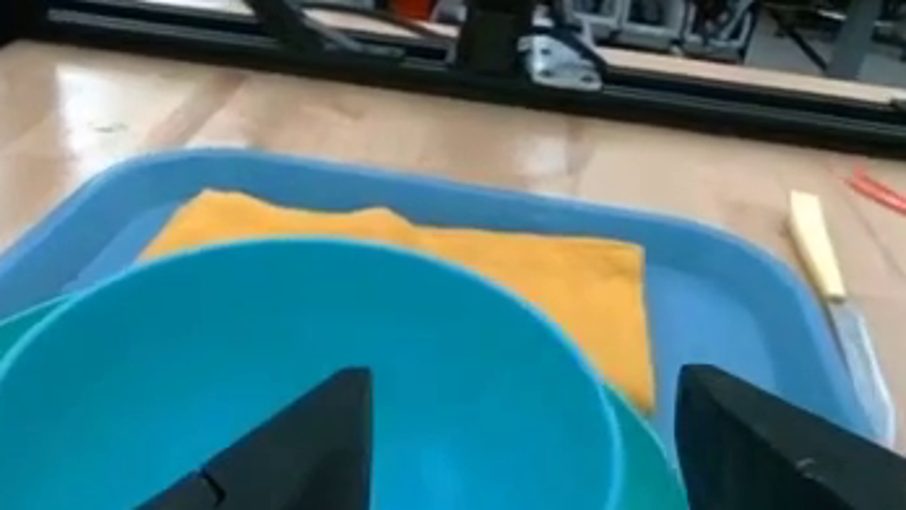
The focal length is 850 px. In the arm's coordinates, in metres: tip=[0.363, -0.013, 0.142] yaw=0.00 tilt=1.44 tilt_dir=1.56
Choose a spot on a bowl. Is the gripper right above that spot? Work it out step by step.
Bowl: at (196, 342)
Going straight down, the gripper lands: below the picture
Error right in the picture ≈ -0.076 m
Error up in the picture ≈ 0.117 m
Picture right, in the arm's axes = (cos(yaw), sin(yaw)) = (cos(0.00), sin(0.00)) = (1.000, 0.000)
Picture up, in the arm's axes = (-sin(yaw), cos(yaw)) = (0.000, 1.000)
Move = error right × picture right + error up × picture up = -0.076 × (1.000, 0.000) + 0.117 × (0.000, 1.000) = (-0.076, 0.117) m
Target = tip + move = (0.363, -0.013) + (-0.076, 0.117) = (0.287, 0.104) m
Distance to move = √((-0.076)² + 0.117²) = 0.140 m
Lined up (within 0.02 m)? 0.140 ≥ 0.02, so no
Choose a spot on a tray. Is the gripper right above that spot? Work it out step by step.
Tray: at (735, 310)
Going straight down, the gripper lands: below the picture
Error right in the picture ≈ 0.145 m
Error up in the picture ≈ 0.262 m
Picture right, in the arm's axes = (cos(yaw), sin(yaw)) = (cos(0.00), sin(0.00)) = (1.000, 0.000)
Picture up, in the arm's axes = (-sin(yaw), cos(yaw)) = (0.000, 1.000)
Move = error right × picture right + error up × picture up = 0.145 × (1.000, 0.000) + 0.262 × (0.000, 1.000) = (0.145, 0.262) m
Target = tip + move = (0.363, -0.013) + (0.145, 0.262) = (0.508, 0.249) m
Distance to move = √(0.145² + 0.262²) = 0.299 m
Lined up (within 0.02 m)? 0.299 ≥ 0.02, so no
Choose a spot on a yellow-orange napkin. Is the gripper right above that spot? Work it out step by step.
Yellow-orange napkin: at (574, 274)
Going straight down, the gripper lands: below the picture
Error right in the picture ≈ 0.062 m
Error up in the picture ≈ 0.259 m
Picture right, in the arm's axes = (cos(yaw), sin(yaw)) = (cos(0.00), sin(0.00)) = (1.000, 0.000)
Picture up, in the arm's axes = (-sin(yaw), cos(yaw)) = (0.000, 1.000)
Move = error right × picture right + error up × picture up = 0.062 × (1.000, 0.000) + 0.259 × (0.000, 1.000) = (0.062, 0.259) m
Target = tip + move = (0.363, -0.013) + (0.062, 0.259) = (0.425, 0.246) m
Distance to move = √(0.062² + 0.259²) = 0.266 m
Lined up (within 0.02 m)? 0.266 ≥ 0.02, so no
